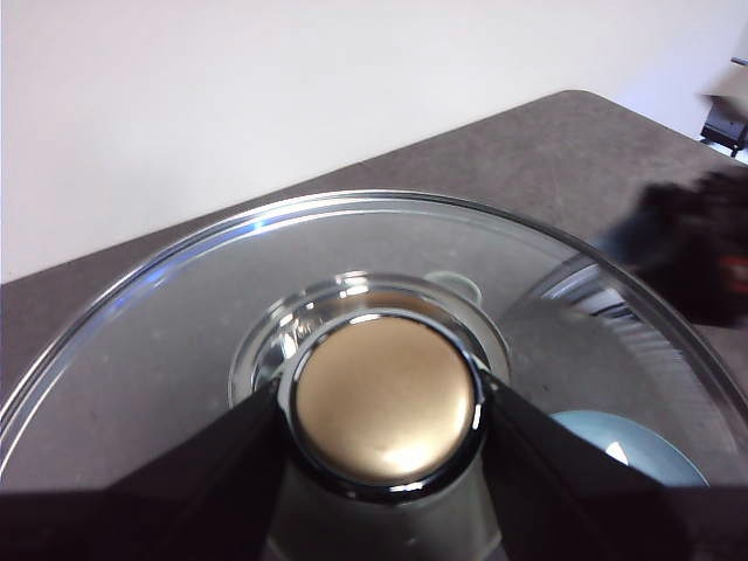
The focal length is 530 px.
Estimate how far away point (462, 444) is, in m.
0.095
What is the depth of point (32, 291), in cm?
73.7
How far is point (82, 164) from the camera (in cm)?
70.6
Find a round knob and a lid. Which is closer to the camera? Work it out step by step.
Round knob: at (386, 397), depth ≈ 9.9 cm
Lid: at (138, 374), depth ≈ 17.7 cm
Depths: 9.9 < 17.7
Closer: round knob
